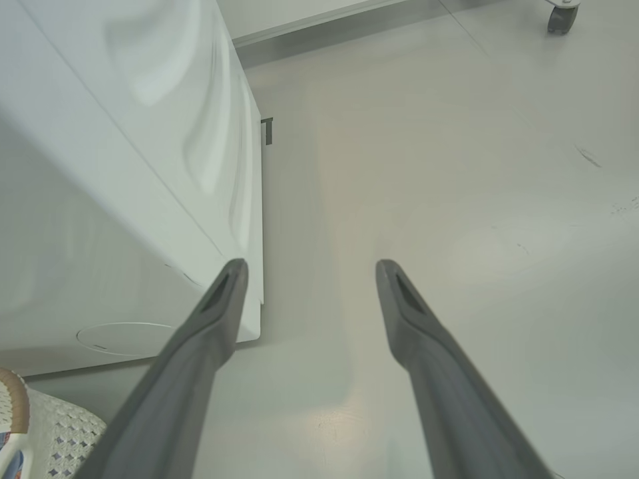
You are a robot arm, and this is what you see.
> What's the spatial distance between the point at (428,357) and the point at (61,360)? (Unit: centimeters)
It comes to 39.3 centimetres.
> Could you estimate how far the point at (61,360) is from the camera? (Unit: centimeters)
About 31.4 centimetres.
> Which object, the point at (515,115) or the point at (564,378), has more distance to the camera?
It would be the point at (515,115).
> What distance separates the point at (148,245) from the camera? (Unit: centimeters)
19.3 centimetres or so.
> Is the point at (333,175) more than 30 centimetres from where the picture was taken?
Yes.
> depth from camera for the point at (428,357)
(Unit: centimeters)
Roughly 7.4 centimetres.
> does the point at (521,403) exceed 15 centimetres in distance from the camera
Yes.
